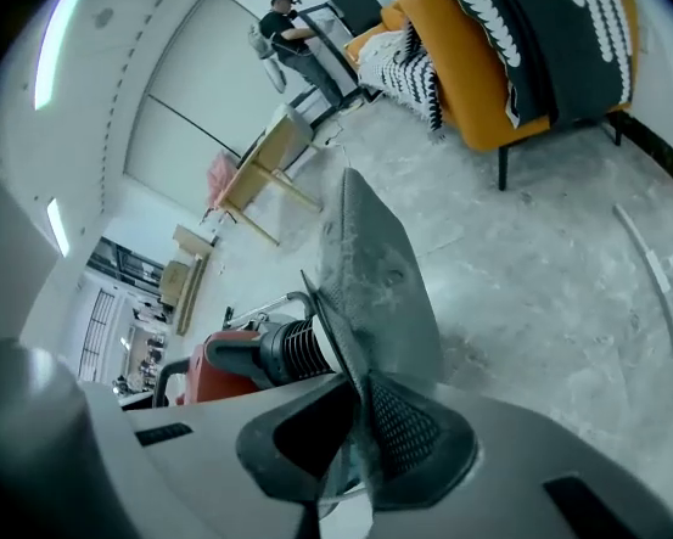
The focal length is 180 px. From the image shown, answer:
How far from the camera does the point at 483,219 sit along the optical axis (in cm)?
41.2

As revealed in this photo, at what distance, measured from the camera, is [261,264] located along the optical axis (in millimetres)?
1329

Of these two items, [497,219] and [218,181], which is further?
[218,181]

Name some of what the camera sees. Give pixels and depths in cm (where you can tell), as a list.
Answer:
- black ribbed collar [291, 349]: 12.7 cm
- white rod [656, 273]

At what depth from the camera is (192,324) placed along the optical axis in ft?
9.247

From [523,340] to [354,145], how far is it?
1381mm

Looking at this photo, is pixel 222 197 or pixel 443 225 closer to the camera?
pixel 443 225

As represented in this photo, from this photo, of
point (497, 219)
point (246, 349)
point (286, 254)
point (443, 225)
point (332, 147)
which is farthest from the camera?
point (332, 147)

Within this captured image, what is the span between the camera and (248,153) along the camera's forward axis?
108.76 inches

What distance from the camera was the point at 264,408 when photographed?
0.062 metres

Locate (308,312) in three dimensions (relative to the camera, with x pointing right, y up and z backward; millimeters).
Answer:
(-107, -160, -681)

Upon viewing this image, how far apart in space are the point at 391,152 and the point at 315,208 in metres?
0.498

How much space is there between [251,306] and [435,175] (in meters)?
1.255

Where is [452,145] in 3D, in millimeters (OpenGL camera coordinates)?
(455, 522, -591)

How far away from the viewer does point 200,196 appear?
3231 mm

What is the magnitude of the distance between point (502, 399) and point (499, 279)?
0.273 m

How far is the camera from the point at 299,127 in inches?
73.58

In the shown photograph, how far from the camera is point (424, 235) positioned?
1.724ft
